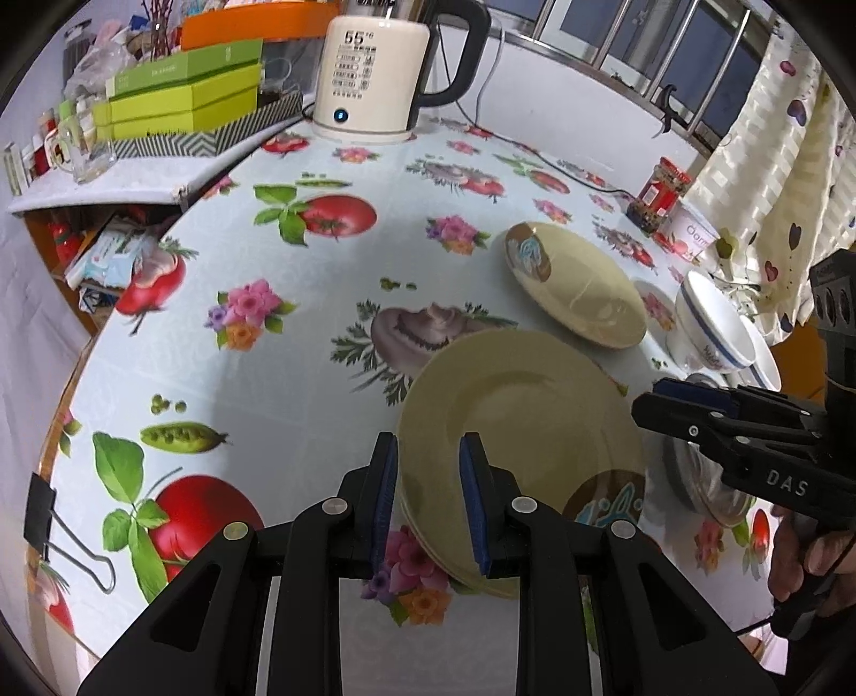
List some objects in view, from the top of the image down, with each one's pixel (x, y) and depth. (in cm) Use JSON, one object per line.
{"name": "glass jar", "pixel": [667, 183], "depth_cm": 36.1}
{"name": "white plastic cup", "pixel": [688, 233], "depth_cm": 41.2}
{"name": "beige plate", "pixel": [581, 287], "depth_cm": 26.8}
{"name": "beige plate", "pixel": [543, 413], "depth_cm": 18.1}

